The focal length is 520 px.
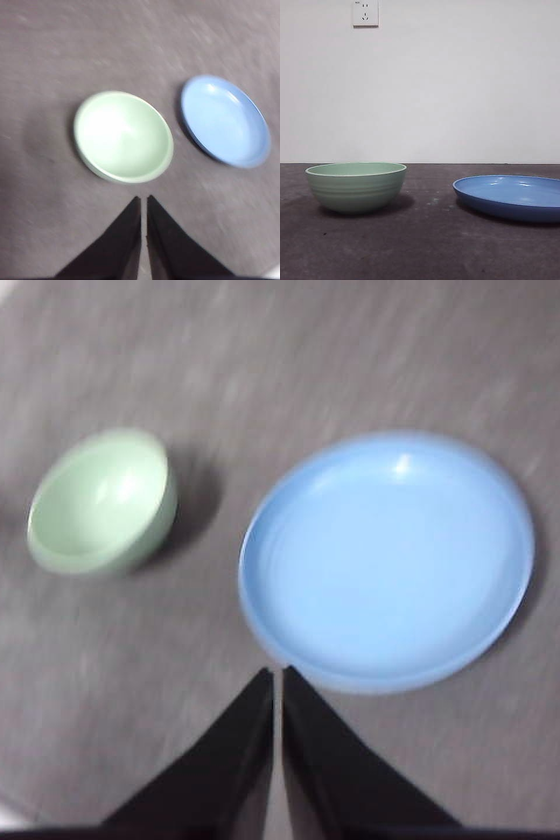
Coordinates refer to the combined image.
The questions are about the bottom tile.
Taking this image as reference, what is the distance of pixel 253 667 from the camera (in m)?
0.384

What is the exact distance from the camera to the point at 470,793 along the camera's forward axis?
30.4 cm

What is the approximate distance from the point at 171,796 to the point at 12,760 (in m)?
0.415

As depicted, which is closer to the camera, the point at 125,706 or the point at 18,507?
the point at 125,706

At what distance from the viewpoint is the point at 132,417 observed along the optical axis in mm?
562

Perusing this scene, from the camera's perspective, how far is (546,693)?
313 mm

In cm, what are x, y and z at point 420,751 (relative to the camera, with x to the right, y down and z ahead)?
(8.5, 11.7, 32.2)

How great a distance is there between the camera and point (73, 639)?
451mm

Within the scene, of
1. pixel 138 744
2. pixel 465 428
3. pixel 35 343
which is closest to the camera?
pixel 138 744

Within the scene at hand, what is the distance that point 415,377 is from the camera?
45.4 centimetres

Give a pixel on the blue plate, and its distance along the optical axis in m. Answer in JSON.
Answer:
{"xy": [387, 560], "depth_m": 0.385}

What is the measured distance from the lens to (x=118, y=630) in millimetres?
439

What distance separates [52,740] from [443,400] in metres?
0.414

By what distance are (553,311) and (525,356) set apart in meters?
0.052

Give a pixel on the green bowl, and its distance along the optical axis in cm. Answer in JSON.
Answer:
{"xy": [103, 502], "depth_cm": 50.5}

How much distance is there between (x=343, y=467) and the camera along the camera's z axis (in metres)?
0.429

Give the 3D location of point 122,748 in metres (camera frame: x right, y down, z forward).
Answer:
(-0.117, 0.139, 0.389)

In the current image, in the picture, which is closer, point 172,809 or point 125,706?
point 172,809

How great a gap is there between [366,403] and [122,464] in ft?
0.763
